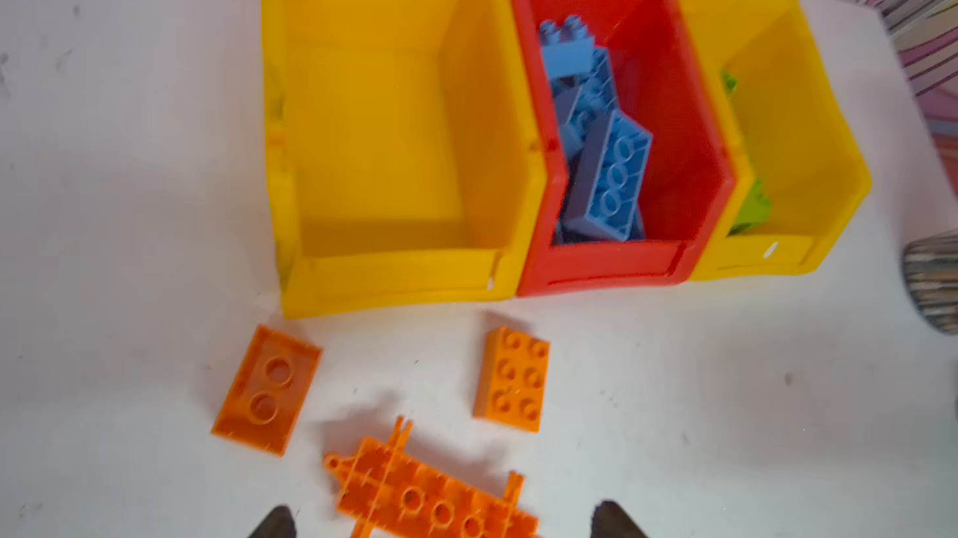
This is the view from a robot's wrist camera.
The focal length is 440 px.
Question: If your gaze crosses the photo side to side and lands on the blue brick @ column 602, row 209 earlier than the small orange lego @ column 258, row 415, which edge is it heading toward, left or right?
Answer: Left

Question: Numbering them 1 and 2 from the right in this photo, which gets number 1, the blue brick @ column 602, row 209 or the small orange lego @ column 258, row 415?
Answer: The blue brick

